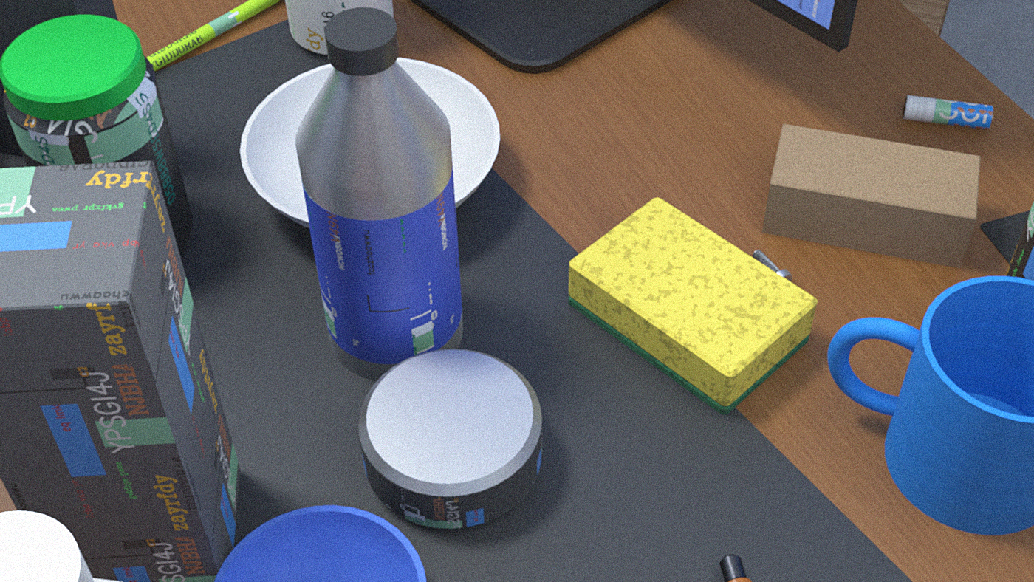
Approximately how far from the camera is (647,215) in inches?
28.13

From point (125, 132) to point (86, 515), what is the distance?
208mm

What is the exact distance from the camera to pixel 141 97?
2.185 ft

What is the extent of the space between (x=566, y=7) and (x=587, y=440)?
33.9 cm

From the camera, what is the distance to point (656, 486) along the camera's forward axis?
63.8 centimetres

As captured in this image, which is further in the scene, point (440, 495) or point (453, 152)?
point (453, 152)

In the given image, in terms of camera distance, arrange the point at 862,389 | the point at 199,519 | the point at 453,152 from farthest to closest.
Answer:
the point at 453,152 → the point at 862,389 → the point at 199,519

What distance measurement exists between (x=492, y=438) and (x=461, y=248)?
15.9 cm

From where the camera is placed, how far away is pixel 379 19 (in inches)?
22.31

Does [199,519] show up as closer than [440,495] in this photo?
Yes

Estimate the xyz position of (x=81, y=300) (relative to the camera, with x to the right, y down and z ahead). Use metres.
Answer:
(-0.146, 0.003, 0.452)

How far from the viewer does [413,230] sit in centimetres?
60.8

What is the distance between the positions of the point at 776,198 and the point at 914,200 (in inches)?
2.82

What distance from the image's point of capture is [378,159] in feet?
1.90

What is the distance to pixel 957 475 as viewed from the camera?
0.60 m

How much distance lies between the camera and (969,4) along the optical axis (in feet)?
7.55

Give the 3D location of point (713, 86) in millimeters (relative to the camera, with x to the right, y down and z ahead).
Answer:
(122, -127, 838)
